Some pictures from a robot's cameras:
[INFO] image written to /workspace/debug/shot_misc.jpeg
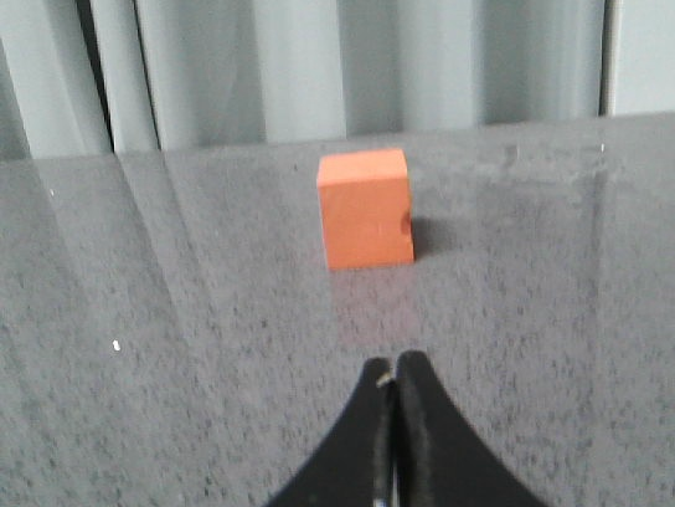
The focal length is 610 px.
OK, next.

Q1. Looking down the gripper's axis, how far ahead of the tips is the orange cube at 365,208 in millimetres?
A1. about 280 mm

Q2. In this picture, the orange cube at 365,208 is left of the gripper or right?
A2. left

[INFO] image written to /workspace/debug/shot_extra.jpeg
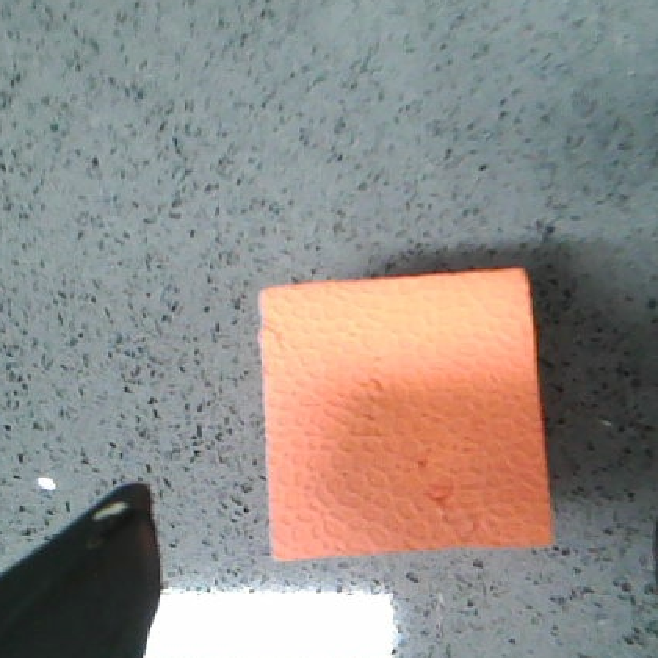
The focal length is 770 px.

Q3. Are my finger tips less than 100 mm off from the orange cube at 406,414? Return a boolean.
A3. true

